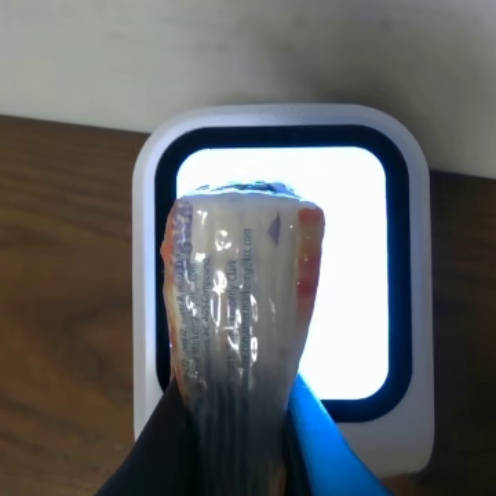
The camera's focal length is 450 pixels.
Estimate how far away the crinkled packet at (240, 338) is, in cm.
7.7
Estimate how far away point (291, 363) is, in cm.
7.5
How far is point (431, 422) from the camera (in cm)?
12.8
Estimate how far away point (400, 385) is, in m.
0.126
